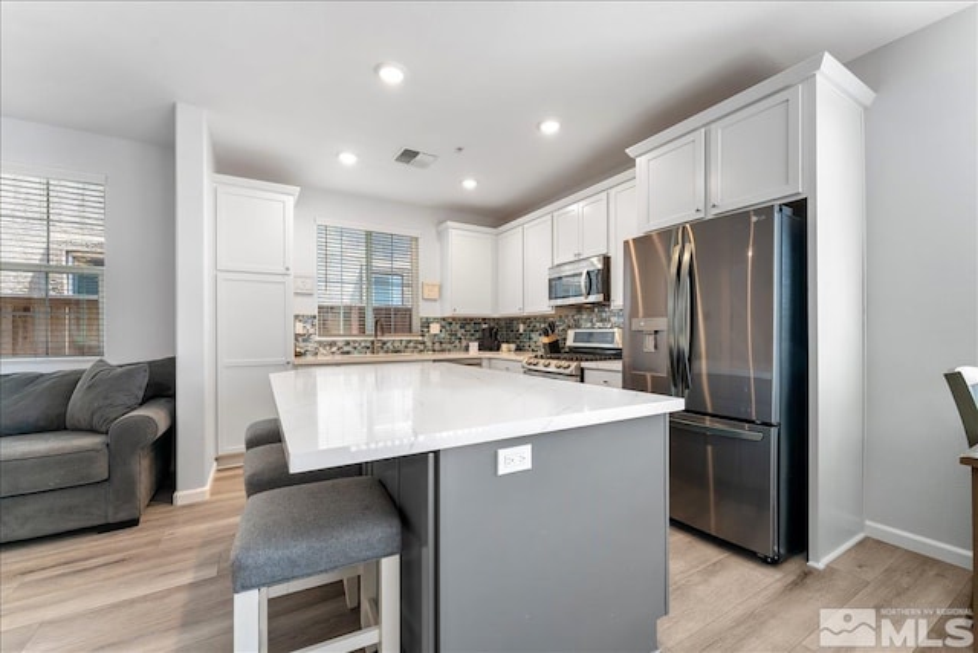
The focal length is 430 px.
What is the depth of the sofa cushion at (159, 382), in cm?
320.1
